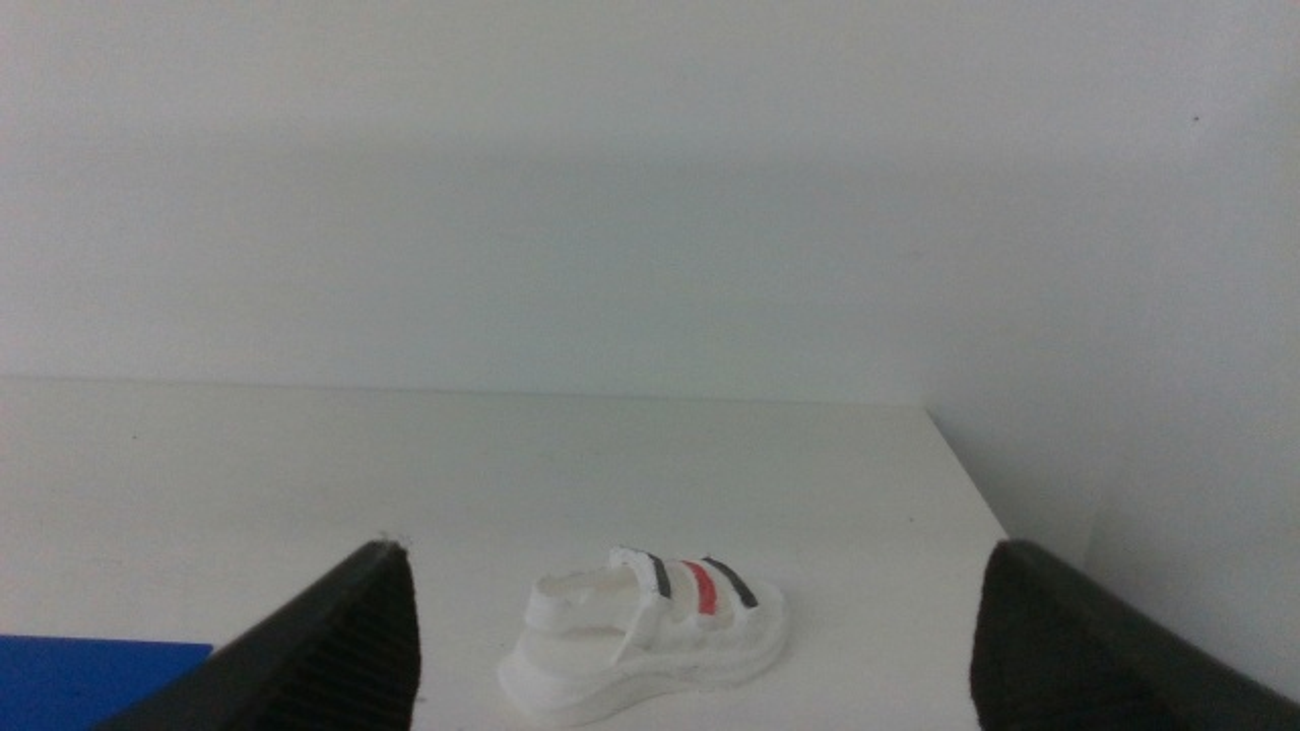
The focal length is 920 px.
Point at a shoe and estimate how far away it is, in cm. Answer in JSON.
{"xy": [648, 624], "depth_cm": 39.2}
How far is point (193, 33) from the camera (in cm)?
56.1
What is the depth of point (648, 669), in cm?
39.3
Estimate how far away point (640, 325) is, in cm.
64.3
